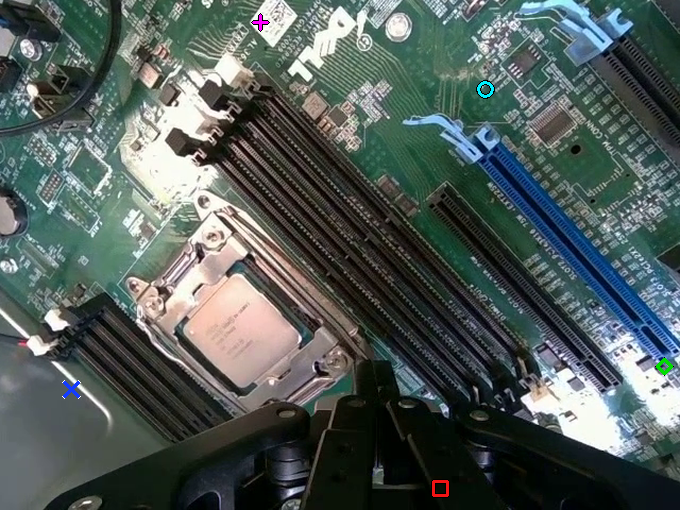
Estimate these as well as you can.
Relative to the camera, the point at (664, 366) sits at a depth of 145 millimetres.
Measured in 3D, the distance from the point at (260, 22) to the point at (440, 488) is 144 millimetres.
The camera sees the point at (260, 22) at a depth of 140 millimetres.
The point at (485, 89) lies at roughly 131 millimetres from the camera.
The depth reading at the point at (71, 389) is 205 millimetres.
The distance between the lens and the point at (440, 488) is 72 millimetres.
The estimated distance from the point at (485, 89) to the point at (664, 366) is 114 millimetres.
